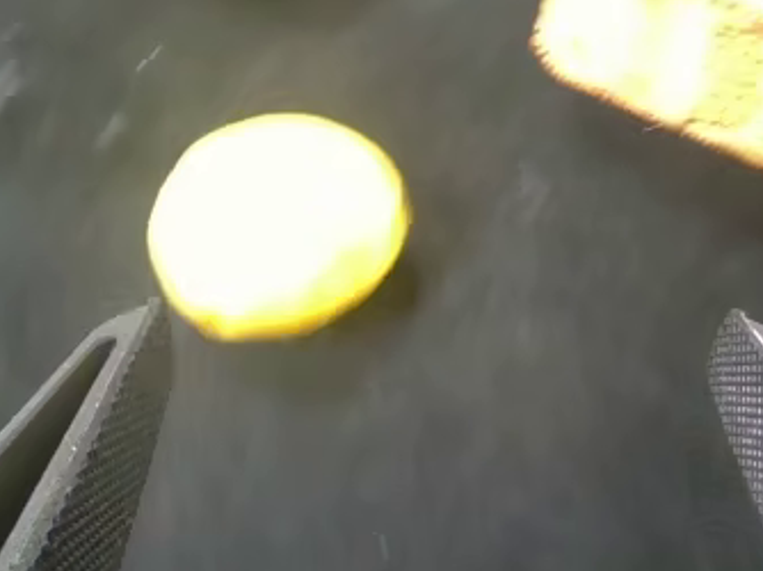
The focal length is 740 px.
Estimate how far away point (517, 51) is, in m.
0.286
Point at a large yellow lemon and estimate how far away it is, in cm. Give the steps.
Location: (277, 224)
Endpoints: (155, 266), (400, 184)
Apparent size = √((400 - 155)² + (266 - 184)²) = 258 px
Physical size ≈ 8.3 cm
Depth = focal length × physical size / apparent size = 740 × 8.3 / 258 = 23.8 cm
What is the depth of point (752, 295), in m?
0.241
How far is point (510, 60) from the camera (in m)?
0.285
